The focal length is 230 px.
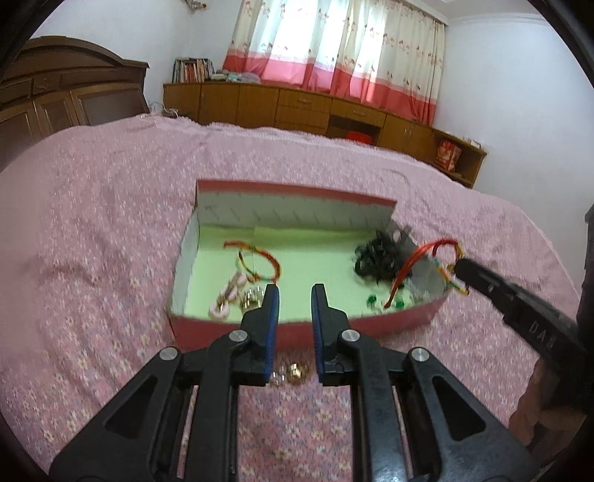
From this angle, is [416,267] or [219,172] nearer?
[416,267]

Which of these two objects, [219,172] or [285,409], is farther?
[219,172]

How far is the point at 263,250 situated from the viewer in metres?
0.284

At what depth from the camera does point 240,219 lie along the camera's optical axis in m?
0.279

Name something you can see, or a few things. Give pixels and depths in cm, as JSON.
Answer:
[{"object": "red box", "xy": [297, 330], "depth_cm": 15.3}]

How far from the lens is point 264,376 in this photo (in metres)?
0.062

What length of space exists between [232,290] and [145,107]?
1689mm

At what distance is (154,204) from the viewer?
314mm

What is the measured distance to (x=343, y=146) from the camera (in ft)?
3.399

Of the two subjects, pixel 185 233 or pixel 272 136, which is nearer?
pixel 185 233

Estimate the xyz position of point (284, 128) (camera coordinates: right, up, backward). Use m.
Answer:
(-0.087, 1.026, -2.002)

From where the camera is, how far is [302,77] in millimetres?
2023

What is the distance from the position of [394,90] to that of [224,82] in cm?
191.8

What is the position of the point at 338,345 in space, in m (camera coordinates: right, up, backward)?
(0.016, -0.039, -0.073)

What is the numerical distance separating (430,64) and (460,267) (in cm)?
318.3

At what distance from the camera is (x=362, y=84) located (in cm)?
208.5

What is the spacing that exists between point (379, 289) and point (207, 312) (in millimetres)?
197

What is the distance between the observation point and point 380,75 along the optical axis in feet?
6.637
